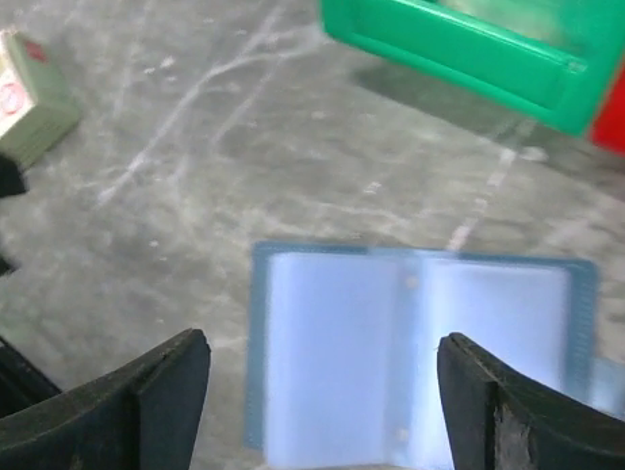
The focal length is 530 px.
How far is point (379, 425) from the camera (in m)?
0.255
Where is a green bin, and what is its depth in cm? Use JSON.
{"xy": [586, 10], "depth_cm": 22.1}
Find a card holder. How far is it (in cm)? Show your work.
Pixel: (349, 325)
Edge pixels: (414, 468), (426, 251)
Size in the image = sqrt((426 - 414)^2 + (468 - 251)^2) = 217 px
True size ≈ 10.1 cm
Depth = focal length * true size / size in the image = 530 * 10.1 / 217 = 24.7 cm
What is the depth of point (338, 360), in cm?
26.2
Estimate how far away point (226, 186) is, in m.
0.288
